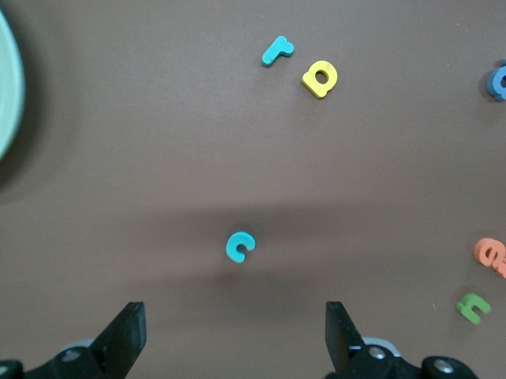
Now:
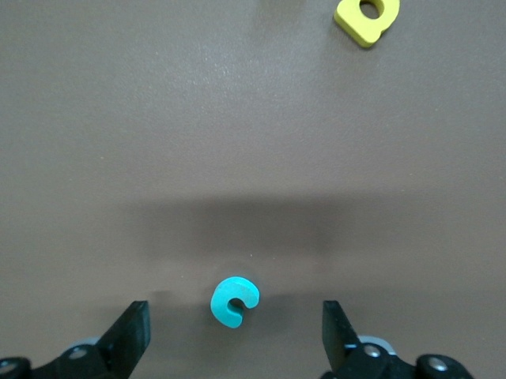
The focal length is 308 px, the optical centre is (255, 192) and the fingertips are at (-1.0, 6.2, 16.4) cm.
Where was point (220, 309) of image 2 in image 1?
[232, 250]
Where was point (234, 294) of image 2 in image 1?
[240, 241]
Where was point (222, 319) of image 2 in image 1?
[233, 257]
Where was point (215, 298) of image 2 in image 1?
[228, 244]
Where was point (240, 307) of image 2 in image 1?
[243, 250]
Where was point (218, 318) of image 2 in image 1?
[230, 256]
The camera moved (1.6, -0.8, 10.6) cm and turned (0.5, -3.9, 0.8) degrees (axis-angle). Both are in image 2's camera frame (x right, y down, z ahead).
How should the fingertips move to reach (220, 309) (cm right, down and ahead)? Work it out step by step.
Match in image 1: (232, 250)
Lens distortion: small
With the camera's turn undone = (232, 250) rotated by (-0.5, 3.9, -0.8) degrees = (254, 253)
Parallax in y = 253 - 309 = -56 px
Pixels from centre = 253 - 192 = 61 px
Depth = (focal length * move down - pixels from centre * move ahead) / parallax = (308 * (-0.8) - 61 * 10.6) / (-56) = (-246.4 - 646.6) / (-56) = -893 / (-56) = 15.9 cm
Right of the camera = (x - centre x) * depth / focal length = (220 - 255) * 15.9 / 308 = -1.8 cm
Down from the camera = (y - centre y) * depth / focal length = (309 - 192) * 15.9 / 308 = 6.0 cm
From the fingertips = (right, down, depth) - fingertips = (-1.8, 6.0, 15.9) - (-1.0, 6.2, 16.4) = (-0.8, -0.2, -0.5) cm
If I closed now, would that point be between the fingertips? yes
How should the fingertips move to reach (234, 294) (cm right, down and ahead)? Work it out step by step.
Match in image 1: (240, 241)
Lens distortion: small
With the camera's turn undone = (240, 241) rotated by (-0.5, 3.9, -0.8) degrees = (262, 244)
Parallax in y = 244 - 294 = -50 px
Pixels from centre = 244 - 192 = 52 px
Depth = (focal length * move down - pixels from centre * move ahead) / parallax = (308 * (-0.8) - 52 * 10.6) / (-50) = (-246.4 - 551.2) / (-50) = -797.6 / (-50) = 16.0 cm
Right of the camera = (x - centre x) * depth / focal length = (234 - 255) * 16.0 / 308 = -1.1 cm
Down from the camera = (y - centre y) * depth / focal length = (294 - 192) * 16.0 / 308 = 5.3 cm
From the fingertips = (right, down, depth) - fingertips = (-1.1, 5.3, 16.0) - (-1.0, 6.2, 16.4) = (-0.1, -0.9, -0.4) cm
If I closed now, would that point be between the fingertips? yes
